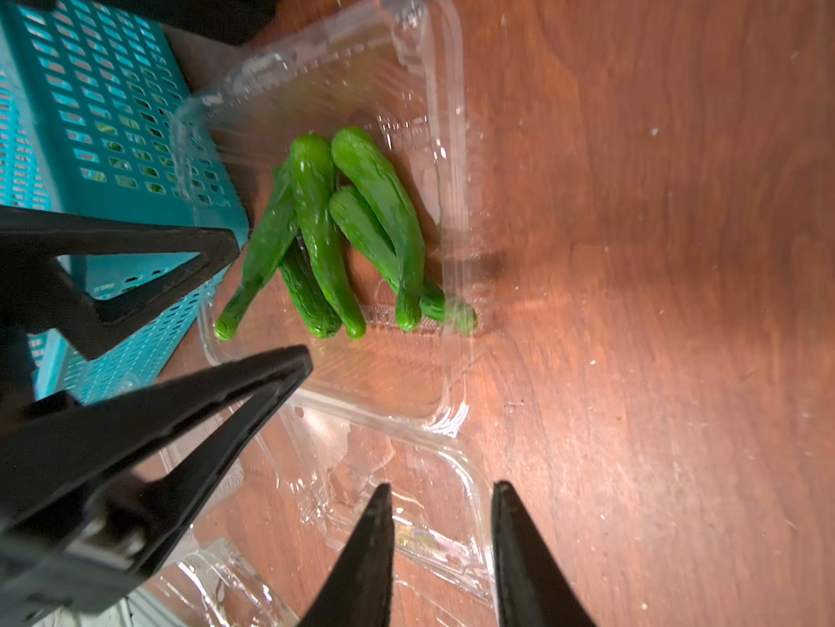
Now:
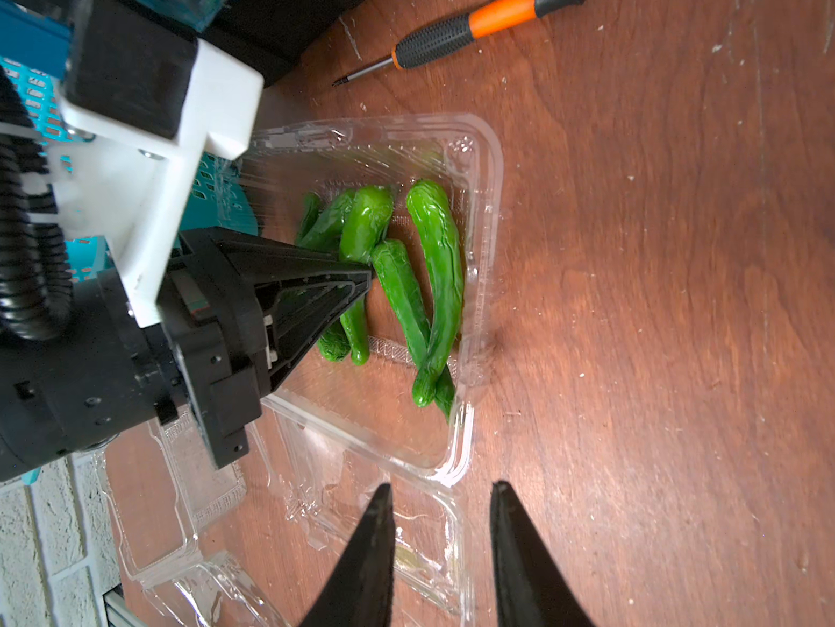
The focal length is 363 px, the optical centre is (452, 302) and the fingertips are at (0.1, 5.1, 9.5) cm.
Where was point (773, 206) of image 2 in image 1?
[833, 159]
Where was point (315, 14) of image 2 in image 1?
out of view
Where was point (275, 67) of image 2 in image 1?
[241, 16]
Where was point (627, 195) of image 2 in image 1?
[650, 153]
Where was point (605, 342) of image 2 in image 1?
[619, 325]
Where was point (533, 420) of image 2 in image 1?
[537, 411]
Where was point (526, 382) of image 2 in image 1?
[530, 369]
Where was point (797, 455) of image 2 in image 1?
out of view
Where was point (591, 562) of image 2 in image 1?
[601, 564]
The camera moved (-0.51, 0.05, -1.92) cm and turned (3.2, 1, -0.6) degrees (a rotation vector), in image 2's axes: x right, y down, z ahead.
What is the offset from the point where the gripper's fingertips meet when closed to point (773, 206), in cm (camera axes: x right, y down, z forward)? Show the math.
Same point in image 1: (833, 159)
Lens distortion: small
With the camera's turn undone = (833, 159) rotated by (-3.2, -1, 0.6) degrees = (814, 188)
Shift in x = 814 − 773 = 41 px
Pixels from centre = 814 − 452 = 362 px
Depth = (focal length × move right − pixels from centre × move ahead) / shift = (363 × (-0.51) − 362 × (-1.92)) / 41 = (-185.13 − (-695.04)) / 41 = 509.91 / 41 = 12.4 cm
Right of the camera ≈ 11.0 cm
Down from the camera ≈ -3.1 cm
Offset = (right, down, depth) − fingertips = (11.0, -3.1, 12.4) − (0.1, 5.1, 9.5) = (10.9, -8.2, 2.9) cm
Between the fingers? no
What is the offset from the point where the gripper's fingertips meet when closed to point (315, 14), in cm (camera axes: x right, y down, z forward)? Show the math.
Same point in image 1: out of view, so can't triangulate
Depth ≈ 20.6 cm
Right of the camera ≈ -7.8 cm
Down from the camera ≈ -15.2 cm
Offset = (right, down, depth) − fingertips = (-7.8, -15.2, 20.6) − (0.1, 5.1, 9.5) = (-7.9, -20.3, 11.1) cm
Between the fingers? no
